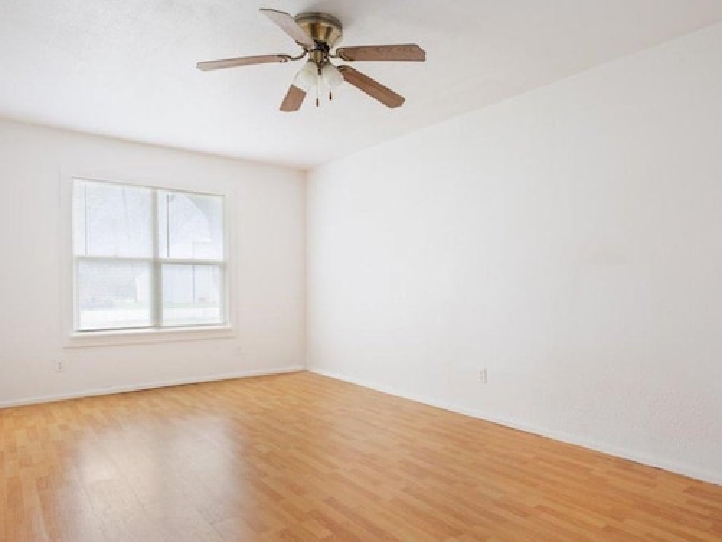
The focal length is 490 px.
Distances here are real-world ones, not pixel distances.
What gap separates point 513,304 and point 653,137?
154 centimetres

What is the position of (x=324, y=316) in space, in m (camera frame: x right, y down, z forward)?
(-0.46, 0.58, 6.23)

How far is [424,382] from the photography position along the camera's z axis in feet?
15.5

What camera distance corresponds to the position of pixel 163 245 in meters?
5.57

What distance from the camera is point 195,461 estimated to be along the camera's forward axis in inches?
124

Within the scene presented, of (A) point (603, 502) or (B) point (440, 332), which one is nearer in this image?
(A) point (603, 502)

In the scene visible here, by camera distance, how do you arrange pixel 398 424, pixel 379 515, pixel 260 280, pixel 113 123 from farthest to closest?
pixel 260 280
pixel 113 123
pixel 398 424
pixel 379 515

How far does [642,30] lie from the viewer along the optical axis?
2893 mm

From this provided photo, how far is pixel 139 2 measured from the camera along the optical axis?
104 inches

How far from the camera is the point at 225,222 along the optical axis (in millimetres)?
5986

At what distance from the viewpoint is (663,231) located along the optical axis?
9.90 ft

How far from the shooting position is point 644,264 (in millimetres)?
3107

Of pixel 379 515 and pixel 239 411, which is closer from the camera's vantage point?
pixel 379 515

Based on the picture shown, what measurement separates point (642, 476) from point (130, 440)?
3443 mm

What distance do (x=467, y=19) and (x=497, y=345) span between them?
2466 mm

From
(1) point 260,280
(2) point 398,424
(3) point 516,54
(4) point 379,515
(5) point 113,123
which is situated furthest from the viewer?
(1) point 260,280

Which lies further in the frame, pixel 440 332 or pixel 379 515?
pixel 440 332

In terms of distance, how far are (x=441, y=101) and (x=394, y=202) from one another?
1.34 metres

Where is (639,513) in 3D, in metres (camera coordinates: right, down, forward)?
(1.38, 1.21, 2.37)

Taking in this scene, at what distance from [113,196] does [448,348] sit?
3.86 m

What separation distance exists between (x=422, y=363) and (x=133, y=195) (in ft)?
11.8

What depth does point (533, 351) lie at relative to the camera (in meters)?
3.75

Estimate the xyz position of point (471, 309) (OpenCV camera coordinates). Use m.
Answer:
(0.98, 0.34, 4.26)
